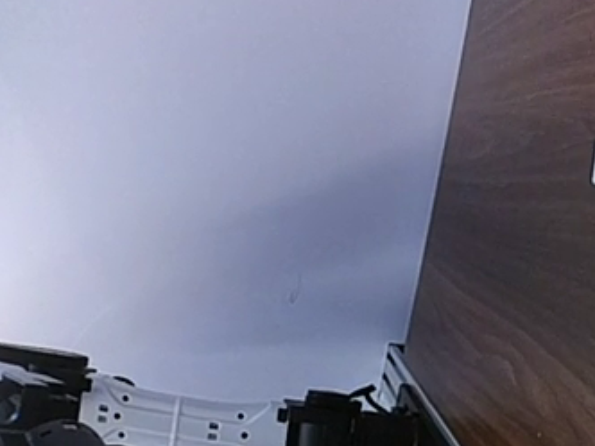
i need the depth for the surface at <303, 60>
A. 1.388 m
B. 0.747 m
B. 0.747 m
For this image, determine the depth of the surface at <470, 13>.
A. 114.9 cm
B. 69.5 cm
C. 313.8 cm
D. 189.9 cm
B. 69.5 cm
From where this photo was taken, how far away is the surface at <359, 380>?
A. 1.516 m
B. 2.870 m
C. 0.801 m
C. 0.801 m
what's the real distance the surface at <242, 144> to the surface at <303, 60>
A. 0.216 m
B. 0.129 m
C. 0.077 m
B. 0.129 m
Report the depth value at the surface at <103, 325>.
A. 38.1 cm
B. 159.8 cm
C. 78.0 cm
C. 78.0 cm
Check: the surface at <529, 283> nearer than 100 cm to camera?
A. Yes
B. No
A. Yes
